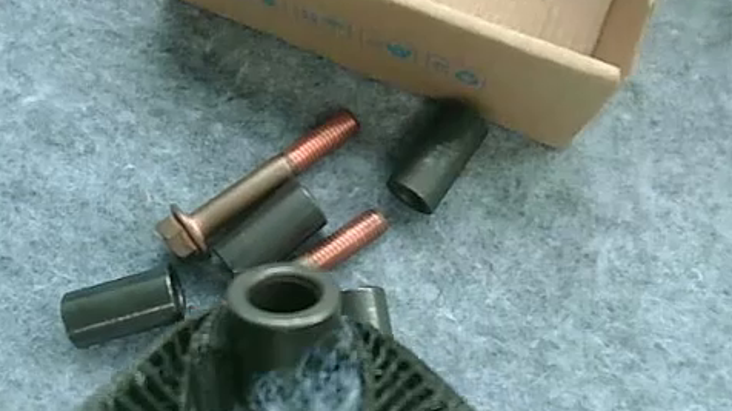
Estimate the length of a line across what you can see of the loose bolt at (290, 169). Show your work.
Real span ≈ 7.4 cm
Edge pixels: (166, 243), (359, 129)
Apparent span = √((359 - 166)² + (243 - 129)²) = 224 px
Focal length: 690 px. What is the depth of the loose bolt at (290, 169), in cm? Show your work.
Depth = focal length × real span / apparent span = 690 × 7.4 / 224 = 22.8 cm
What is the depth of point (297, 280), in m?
0.116
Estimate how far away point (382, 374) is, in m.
0.107
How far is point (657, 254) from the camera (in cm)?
22.3
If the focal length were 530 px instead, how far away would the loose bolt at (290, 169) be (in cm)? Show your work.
Depth = focal length × real span / apparent span = 530 × 7.4 / 224 = 17.5 cm
